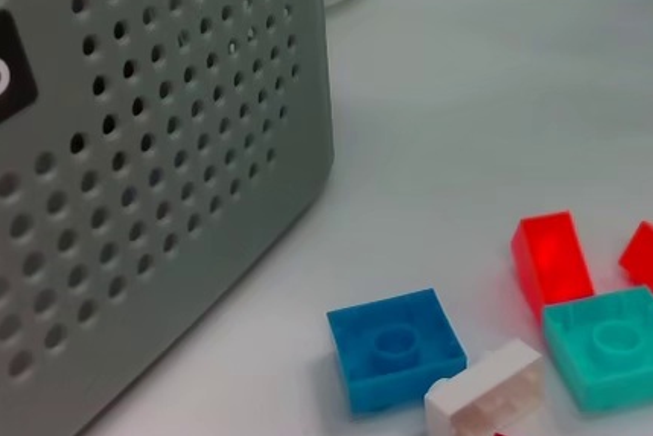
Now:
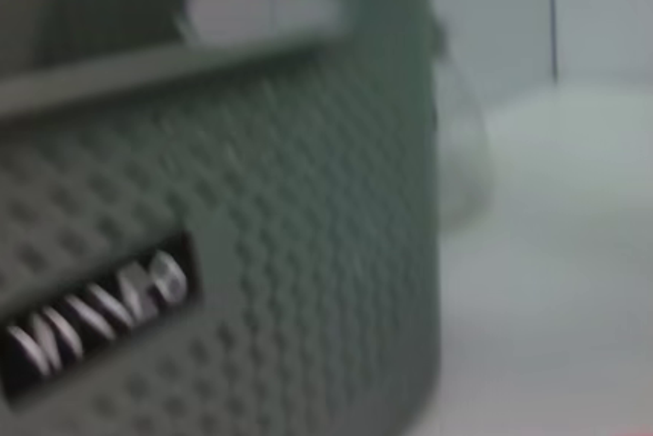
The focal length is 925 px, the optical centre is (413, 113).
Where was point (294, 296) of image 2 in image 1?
[157, 87]
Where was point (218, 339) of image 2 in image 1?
[65, 140]
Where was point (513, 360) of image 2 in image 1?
[410, 144]
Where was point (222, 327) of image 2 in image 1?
[69, 126]
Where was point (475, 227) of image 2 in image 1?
[361, 11]
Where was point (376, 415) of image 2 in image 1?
[266, 211]
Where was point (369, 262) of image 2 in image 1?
[244, 46]
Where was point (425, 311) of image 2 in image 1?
[313, 98]
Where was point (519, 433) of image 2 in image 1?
[421, 217]
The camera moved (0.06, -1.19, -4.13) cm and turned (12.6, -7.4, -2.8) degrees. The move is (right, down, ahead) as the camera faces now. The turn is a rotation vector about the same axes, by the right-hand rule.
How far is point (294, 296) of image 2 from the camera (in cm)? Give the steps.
Match in image 1: (157, 87)
Lens distortion: small
Corrected for the turn = (157, 87) rotated by (-12.6, 7.4, 2.8) degrees = (276, 281)
Shift in x = 276 − 294 = -18 px
Pixels from centre = 276 − 413 = -137 px
Depth = (focal length × move right − pixels from centre × move ahead) ÷ shift = (925 × 0.06 − (-137) × (-4.13)) ÷ (-18) = (55.5 − 565.81) ÷ (-18) = -510.31 ÷ (-18) = 28.4 cm
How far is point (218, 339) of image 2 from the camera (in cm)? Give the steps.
Match in image 1: (65, 140)
Lens distortion: small
Corrected for the turn = (65, 140) rotated by (-12.6, 7.4, 2.8) degrees = (182, 329)
Shift in x = 182 − 218 = -36 px
Pixels from centre = 182 − 413 = -231 px
Depth = (focal length × move right − pixels from centre × move ahead) ÷ shift = (925 × 0.06 − (-231) × (-4.13)) ÷ (-36) = (55.5 − 954.03) ÷ (-36) = -898.53 ÷ (-36) = 25.0 cm
